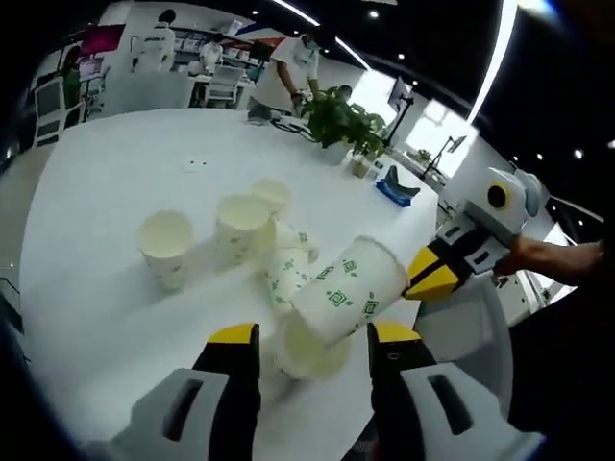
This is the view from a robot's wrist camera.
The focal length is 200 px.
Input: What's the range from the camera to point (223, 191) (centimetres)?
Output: 40.0 centimetres.
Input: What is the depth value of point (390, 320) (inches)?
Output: 12.9 inches.
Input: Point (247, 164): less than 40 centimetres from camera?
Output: No.
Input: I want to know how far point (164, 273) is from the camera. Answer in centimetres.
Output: 17.6 centimetres.
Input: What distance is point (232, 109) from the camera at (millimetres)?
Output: 2459 millimetres.
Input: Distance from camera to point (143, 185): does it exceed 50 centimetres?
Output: No.
